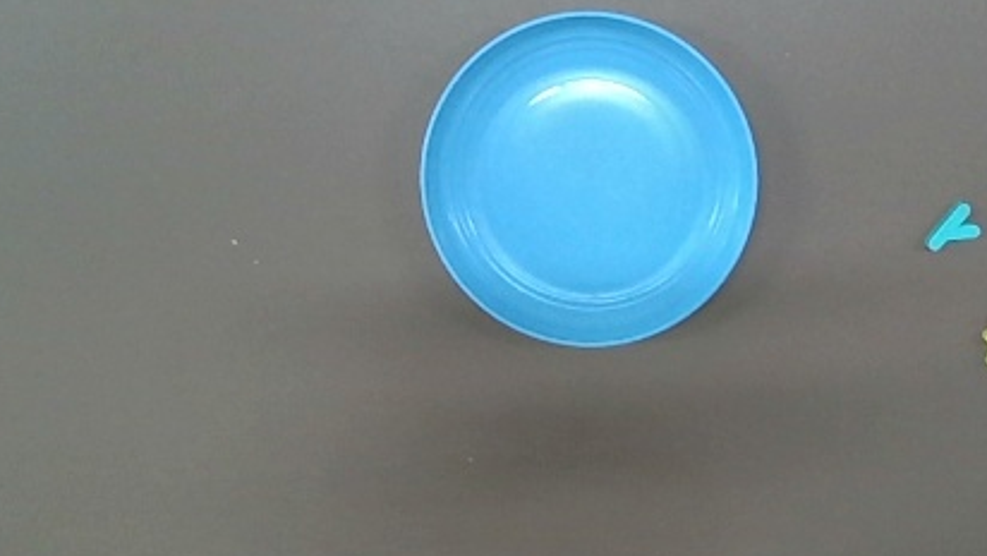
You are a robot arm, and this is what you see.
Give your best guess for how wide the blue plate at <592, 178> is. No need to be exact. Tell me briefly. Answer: It measures about 8in.
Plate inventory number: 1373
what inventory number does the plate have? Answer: Number 1373
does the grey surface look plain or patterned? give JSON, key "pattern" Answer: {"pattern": "plain"}
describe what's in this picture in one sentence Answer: An empty, shiny blue plate sits on a plain grey surface, with a small turquoise Y-shaped piece to its right and a bit of something yellowish cut off at the right edge.
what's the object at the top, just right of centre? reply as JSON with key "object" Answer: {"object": "plate"}
